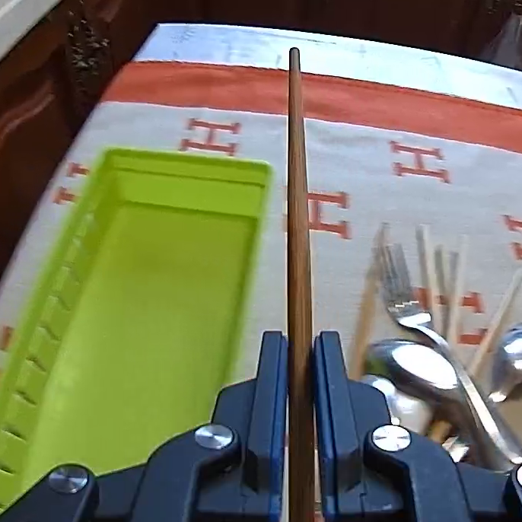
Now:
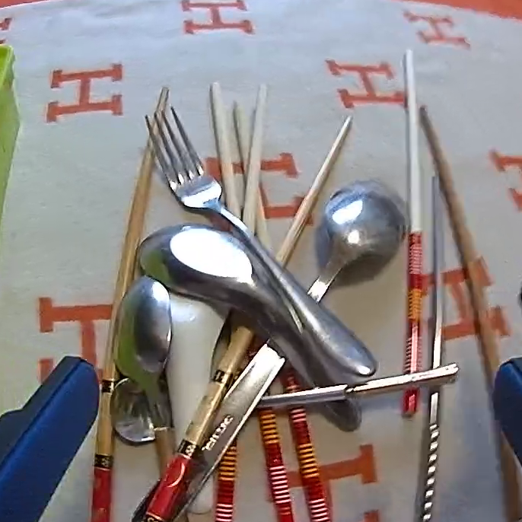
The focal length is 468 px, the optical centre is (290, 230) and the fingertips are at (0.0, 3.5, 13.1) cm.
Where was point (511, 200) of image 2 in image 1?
out of view
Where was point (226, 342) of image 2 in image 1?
[431, 430]
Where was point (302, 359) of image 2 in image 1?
[478, 448]
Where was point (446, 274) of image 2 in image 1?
out of view
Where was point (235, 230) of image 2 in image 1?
[438, 349]
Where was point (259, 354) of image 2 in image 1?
[451, 441]
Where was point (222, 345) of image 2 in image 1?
[429, 431]
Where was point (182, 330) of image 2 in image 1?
[405, 417]
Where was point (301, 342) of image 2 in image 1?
[480, 437]
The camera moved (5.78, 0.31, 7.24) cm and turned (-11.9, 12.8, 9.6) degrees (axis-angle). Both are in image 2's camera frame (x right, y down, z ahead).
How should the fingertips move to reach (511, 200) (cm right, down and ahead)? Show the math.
Match in image 1: out of view, so can't triangulate
Estimated depth ≈ 26.2 cm
Right of the camera ≈ 13.4 cm
Down from the camera ≈ -1.8 cm
From the fingertips = (right, down, depth) - fingertips = (13.4, -1.8, 26.2) - (0.0, 3.5, 13.1) = (13.4, -5.3, 13.1) cm
Between the fingers? no
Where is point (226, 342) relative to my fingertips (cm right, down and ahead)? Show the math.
Match in image 1: (431, 430)
Lens distortion: too large to triangulate
Estimated depth ≈ 18.4 cm
Right of the camera = (x - centre x) * depth / focal length = (226 - 290) * 18.4 / 468 = -2.5 cm
Down from the camera = (y - centre y) * depth / focal length = (342 - 230) * 18.4 / 468 = 4.4 cm
From the fingertips = (right, down, depth) - fingertips = (-2.5, 4.4, 18.4) - (0.0, 3.5, 13.1) = (-2.5, 0.9, 5.3) cm
Between the fingers? no
